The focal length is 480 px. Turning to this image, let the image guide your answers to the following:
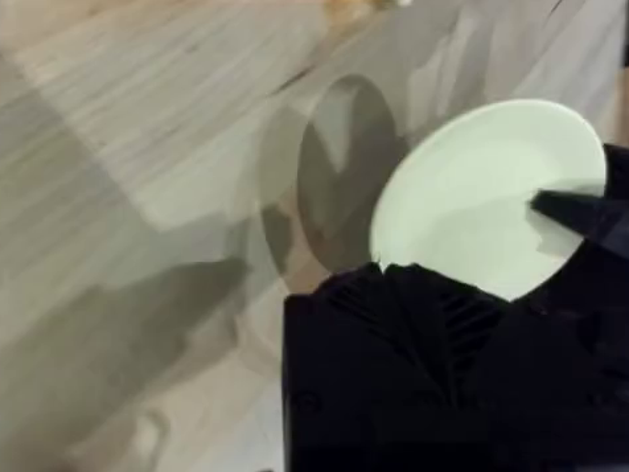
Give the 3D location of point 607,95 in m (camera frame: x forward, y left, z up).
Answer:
(0.773, -0.441, 0.212)

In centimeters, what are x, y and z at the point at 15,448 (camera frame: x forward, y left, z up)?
(16.1, 10.6, -7.5)

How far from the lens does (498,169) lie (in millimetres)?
226

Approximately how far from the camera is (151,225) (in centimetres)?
18.3

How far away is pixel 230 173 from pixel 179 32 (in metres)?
0.06

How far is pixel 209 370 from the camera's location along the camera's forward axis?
0.23 meters

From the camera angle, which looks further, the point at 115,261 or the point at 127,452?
the point at 127,452

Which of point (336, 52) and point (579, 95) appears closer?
point (336, 52)

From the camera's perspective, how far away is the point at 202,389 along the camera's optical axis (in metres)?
0.22

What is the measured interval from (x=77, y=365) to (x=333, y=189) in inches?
6.21

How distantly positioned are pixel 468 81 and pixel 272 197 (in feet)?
0.72

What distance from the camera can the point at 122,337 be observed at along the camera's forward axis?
0.18m

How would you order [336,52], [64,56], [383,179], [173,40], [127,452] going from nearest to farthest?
[64,56] → [173,40] → [127,452] → [336,52] → [383,179]

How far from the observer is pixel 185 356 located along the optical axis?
0.21 m

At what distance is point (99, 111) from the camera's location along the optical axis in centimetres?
15.6

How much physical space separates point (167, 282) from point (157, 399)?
0.05 m

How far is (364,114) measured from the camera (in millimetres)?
277
